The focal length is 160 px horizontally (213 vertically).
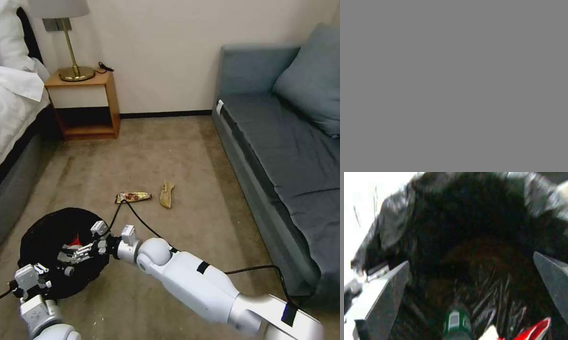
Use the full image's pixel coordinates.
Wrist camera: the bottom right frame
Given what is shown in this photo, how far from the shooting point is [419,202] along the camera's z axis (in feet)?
0.635

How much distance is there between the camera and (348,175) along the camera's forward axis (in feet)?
1.388

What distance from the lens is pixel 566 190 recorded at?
0.736 m

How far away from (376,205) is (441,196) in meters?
0.335

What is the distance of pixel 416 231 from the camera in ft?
0.699

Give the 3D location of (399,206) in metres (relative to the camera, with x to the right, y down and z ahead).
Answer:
(-0.068, -0.044, 0.186)

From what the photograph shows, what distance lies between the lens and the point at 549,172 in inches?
26.92

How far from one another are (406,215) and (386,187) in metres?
0.313

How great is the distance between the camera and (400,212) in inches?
7.41

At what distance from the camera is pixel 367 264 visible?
0.631ft

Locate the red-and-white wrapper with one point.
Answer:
[530, 337]

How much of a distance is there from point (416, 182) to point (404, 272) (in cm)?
9.6

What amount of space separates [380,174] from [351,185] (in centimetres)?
7.9

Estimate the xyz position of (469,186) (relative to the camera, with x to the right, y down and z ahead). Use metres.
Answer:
(0.015, -0.060, 0.178)

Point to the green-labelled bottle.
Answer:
(455, 331)

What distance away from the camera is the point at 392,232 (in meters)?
0.192
